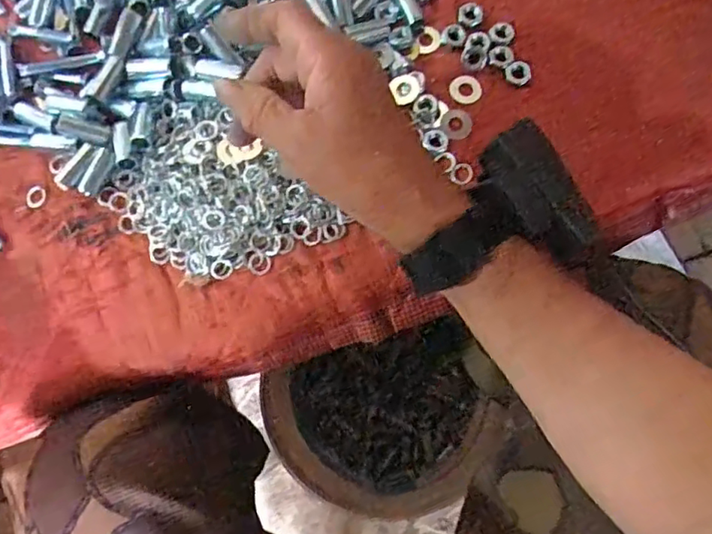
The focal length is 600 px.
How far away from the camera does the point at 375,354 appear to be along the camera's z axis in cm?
72.2

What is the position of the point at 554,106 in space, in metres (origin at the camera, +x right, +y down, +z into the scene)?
(0.142, -0.114, 0.425)

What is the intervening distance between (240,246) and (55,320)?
0.13 metres

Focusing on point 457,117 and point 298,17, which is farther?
point 457,117

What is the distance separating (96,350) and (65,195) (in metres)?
0.11

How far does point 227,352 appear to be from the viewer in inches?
15.54

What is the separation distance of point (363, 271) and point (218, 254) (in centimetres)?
9.5

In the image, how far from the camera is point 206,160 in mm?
390

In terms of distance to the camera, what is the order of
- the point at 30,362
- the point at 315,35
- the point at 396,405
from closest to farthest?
the point at 315,35 < the point at 30,362 < the point at 396,405

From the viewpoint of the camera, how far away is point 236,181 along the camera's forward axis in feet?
1.28

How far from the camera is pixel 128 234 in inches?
15.83

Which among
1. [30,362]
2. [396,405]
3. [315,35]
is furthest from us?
[396,405]

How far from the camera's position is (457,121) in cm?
40.4

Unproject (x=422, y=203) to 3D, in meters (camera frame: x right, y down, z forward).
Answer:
(0.031, -0.030, 0.277)

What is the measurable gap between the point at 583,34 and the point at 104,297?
36.6cm

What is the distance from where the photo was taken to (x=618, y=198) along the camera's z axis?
39.9 centimetres

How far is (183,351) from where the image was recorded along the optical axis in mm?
387

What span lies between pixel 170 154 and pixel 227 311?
4.42 inches

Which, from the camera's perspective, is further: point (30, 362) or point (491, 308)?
point (30, 362)

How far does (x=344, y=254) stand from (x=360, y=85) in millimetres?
137

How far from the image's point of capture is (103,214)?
1.336ft

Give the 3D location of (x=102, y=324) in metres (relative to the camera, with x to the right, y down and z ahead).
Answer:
(-0.165, 0.037, 0.388)

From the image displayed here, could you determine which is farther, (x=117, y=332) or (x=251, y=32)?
(x=117, y=332)
